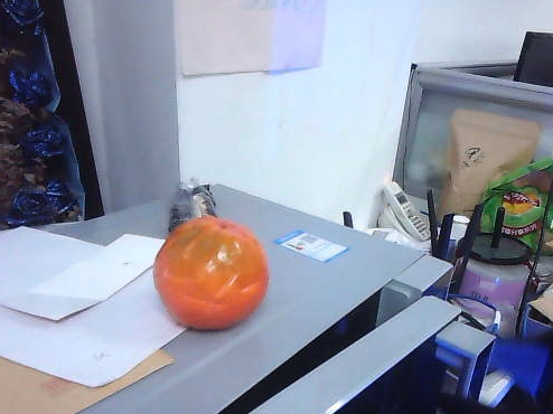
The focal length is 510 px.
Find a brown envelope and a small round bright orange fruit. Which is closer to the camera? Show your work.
Brown envelope: pixel (10, 401), depth ≈ 27.4 cm
Small round bright orange fruit: pixel (212, 264), depth ≈ 31.5 cm
Depths: 27.4 < 31.5
Answer: brown envelope
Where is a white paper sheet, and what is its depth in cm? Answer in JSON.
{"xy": [90, 348], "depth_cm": 31.9}
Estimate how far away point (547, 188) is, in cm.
96.9
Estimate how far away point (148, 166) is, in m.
0.747
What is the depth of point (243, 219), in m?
0.534
